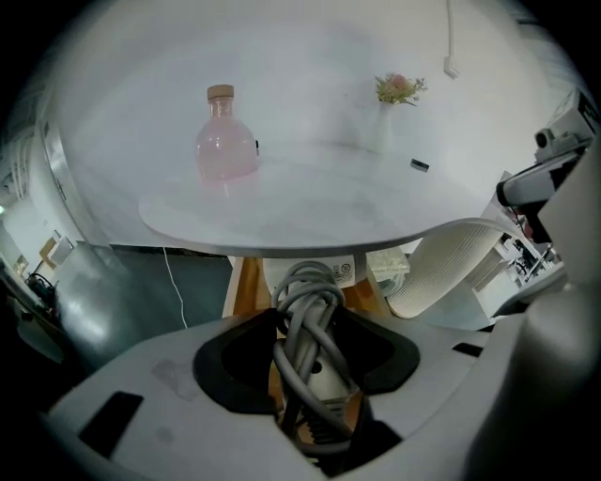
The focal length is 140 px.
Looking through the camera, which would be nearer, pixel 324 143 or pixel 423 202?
pixel 423 202

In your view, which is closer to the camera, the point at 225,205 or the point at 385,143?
the point at 225,205

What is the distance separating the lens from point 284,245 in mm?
70

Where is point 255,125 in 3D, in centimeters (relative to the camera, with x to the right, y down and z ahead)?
(-19.2, -47.1, 47.2)

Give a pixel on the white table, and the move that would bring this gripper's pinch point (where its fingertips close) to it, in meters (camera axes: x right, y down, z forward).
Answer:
(310,215), offset (-0.003, -0.070, -0.018)

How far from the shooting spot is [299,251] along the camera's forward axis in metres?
0.072

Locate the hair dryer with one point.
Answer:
(320, 374)

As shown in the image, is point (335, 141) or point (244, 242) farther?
point (335, 141)

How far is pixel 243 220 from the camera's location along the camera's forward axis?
8.4 centimetres

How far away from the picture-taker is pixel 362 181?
0.518 ft

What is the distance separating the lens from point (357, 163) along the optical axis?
0.792 ft

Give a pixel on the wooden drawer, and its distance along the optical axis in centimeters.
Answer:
(246, 287), 21.9 centimeters

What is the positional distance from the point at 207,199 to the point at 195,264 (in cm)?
115.6

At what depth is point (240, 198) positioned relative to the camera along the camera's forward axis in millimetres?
105

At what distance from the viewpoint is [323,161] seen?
225 millimetres

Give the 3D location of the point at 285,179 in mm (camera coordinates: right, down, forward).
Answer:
(-17, -63, 141)

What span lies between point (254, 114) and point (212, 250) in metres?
0.649

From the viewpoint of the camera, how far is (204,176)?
0.137 m

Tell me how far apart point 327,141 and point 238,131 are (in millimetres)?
518
